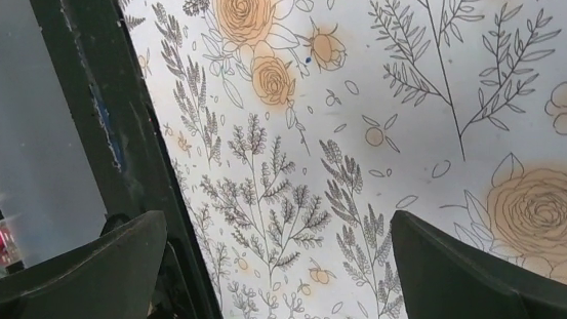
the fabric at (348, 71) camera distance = 0.189 metres
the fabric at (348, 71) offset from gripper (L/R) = Right 0.032 metres
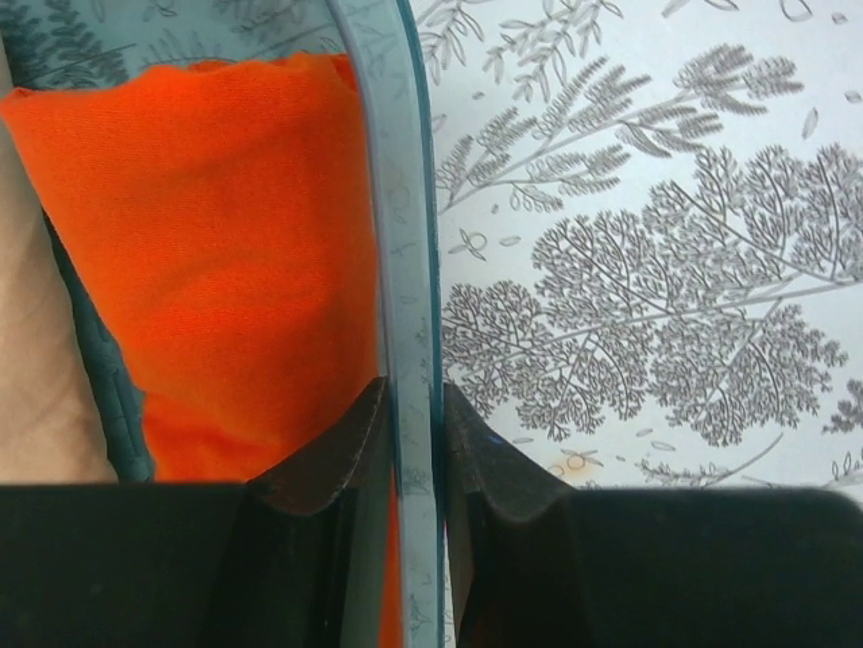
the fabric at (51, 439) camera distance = 0.196 metres
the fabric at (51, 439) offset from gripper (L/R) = Left 0.137 metres
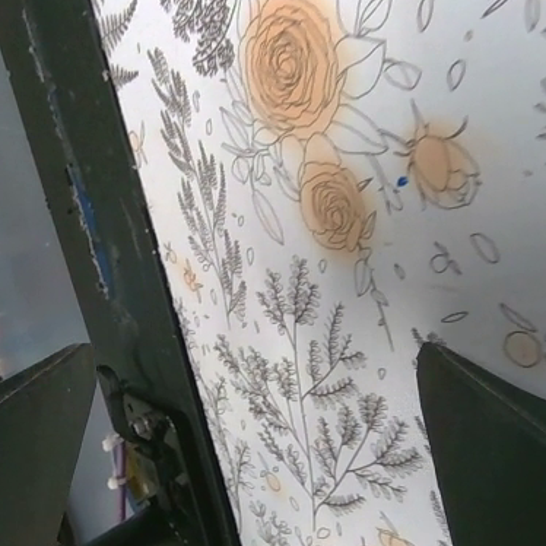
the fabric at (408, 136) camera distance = 0.140 metres
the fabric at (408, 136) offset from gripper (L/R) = Right 0.037 metres
